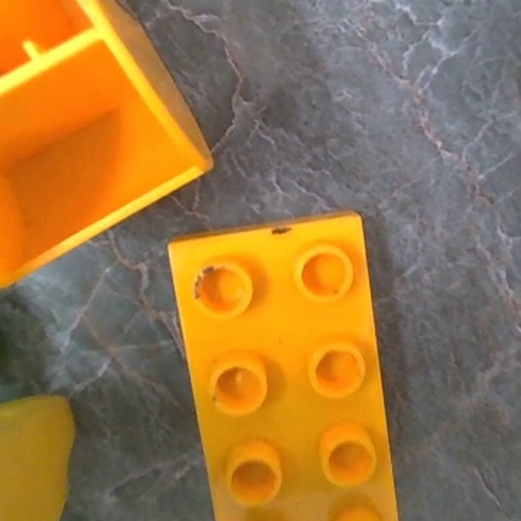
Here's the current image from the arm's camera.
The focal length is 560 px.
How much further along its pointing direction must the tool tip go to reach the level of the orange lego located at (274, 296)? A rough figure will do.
About 7 mm, forward only.
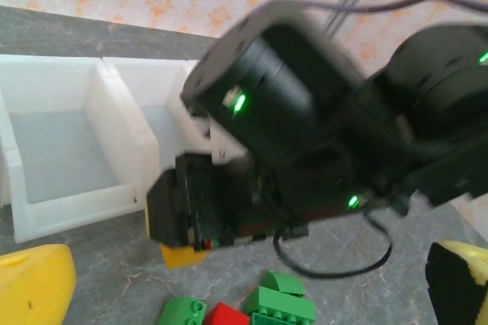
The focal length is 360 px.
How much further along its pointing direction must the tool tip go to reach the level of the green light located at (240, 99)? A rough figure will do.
About 79 mm, forward only.
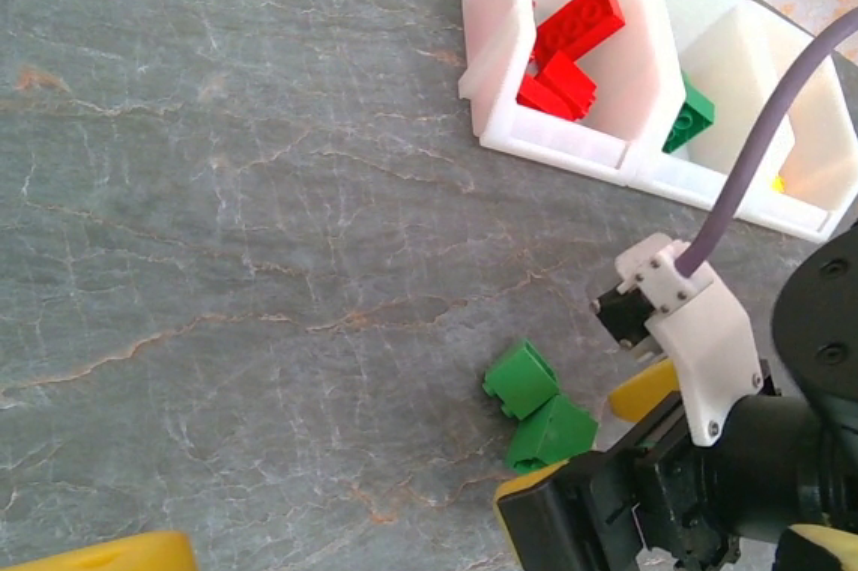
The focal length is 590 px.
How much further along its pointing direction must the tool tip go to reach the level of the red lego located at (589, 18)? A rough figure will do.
About 403 mm, forward only.
